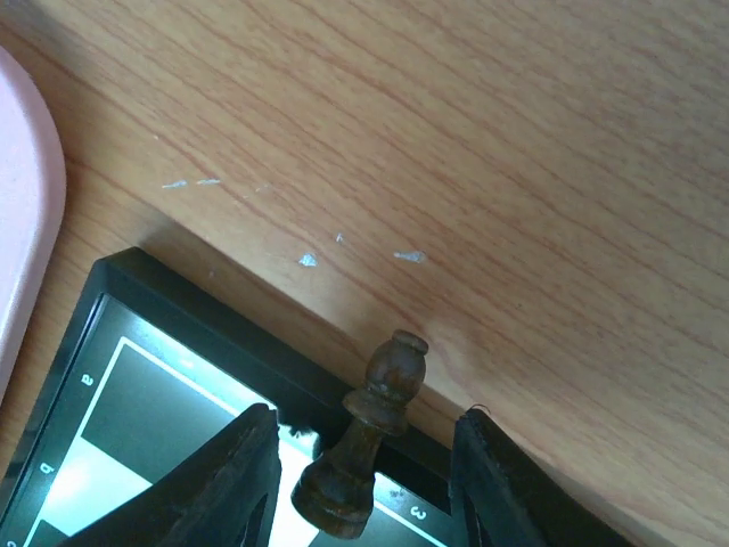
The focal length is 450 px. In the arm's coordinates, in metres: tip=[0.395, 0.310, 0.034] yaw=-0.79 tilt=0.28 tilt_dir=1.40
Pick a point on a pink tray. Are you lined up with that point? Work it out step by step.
Pink tray: at (31, 156)
Where the gripper would land: (370, 430)
Error right in the picture ~ -0.078 m
Error up in the picture ~ 0.058 m
Picture right, in the arm's axes = (cos(yaw), sin(yaw)) = (cos(-0.79), sin(-0.79)) = (0.704, -0.710)
Picture up, in the arm's axes = (-sin(yaw), cos(yaw)) = (0.710, 0.704)
Move = error right * picture right + error up * picture up = -0.078 * (0.704, -0.710) + 0.058 * (0.710, 0.704) = (-0.014, 0.096) m
Target = tip + move = (0.395, 0.310) + (-0.014, 0.096) = (0.381, 0.406) m
Distance to move = sqrt((-0.014)**2 + 0.096**2) = 0.097 m
Lined up (within 0.02 m)? 0.097 >= 0.02, so no
